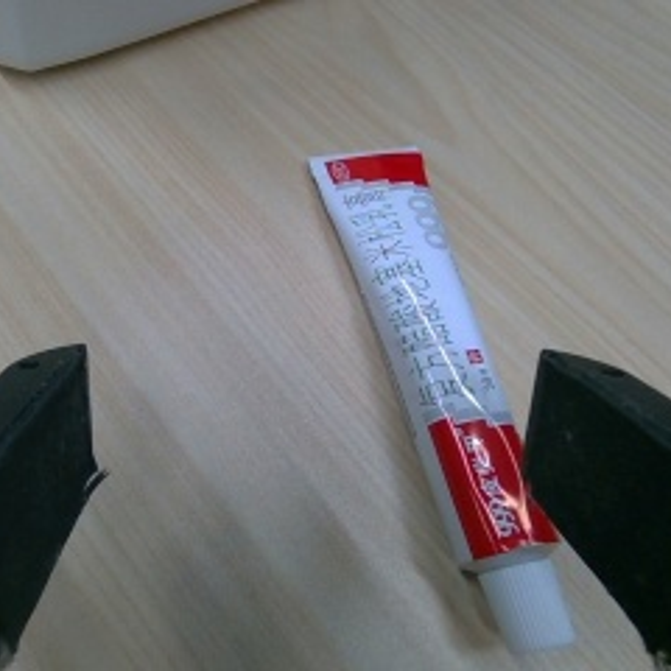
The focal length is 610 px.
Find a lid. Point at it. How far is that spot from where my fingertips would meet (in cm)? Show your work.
Where the fingertips would meet: pixel (296, 370), depth ≈ 11.2 cm
Lid: pixel (521, 588), depth ≈ 12.2 cm
Ahead = object depth - fingertip depth = 12.2 - 11.2 = 1.0 cm
Right of the fingertips ≈ 4.6 cm
Down from the fingertips ≈ 4.5 cm
Straight-line distance = sqrt(ahead^2 + right^2 + down^2) = sqrt(1.0^2 + 4.6^2 + 4.5^2) = 6.5 cm
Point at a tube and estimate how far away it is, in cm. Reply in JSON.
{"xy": [373, 185], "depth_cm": 17.2}
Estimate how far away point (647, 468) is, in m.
0.071
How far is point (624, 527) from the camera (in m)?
0.075
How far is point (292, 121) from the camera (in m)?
0.191
